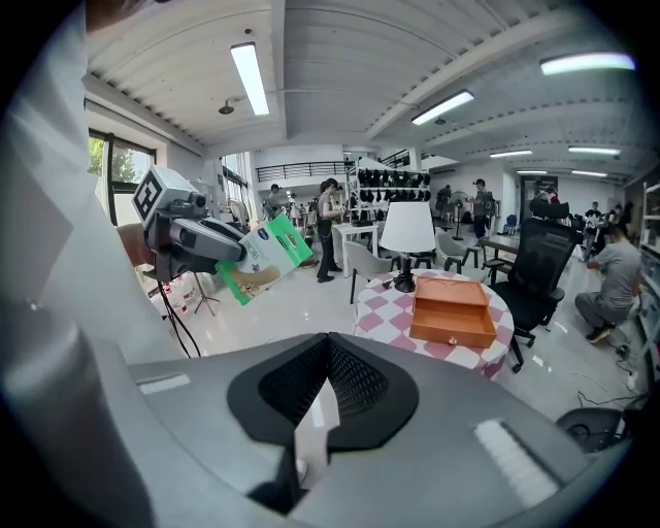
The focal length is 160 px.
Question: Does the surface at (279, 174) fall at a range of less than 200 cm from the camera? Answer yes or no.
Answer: no

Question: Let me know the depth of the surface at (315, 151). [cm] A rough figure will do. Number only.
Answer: 440

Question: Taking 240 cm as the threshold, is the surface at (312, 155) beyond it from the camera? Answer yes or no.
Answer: yes

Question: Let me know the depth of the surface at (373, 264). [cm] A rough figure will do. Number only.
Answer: 127

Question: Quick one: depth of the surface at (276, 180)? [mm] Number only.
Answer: 4519

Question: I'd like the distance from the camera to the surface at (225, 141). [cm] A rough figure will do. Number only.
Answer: 257

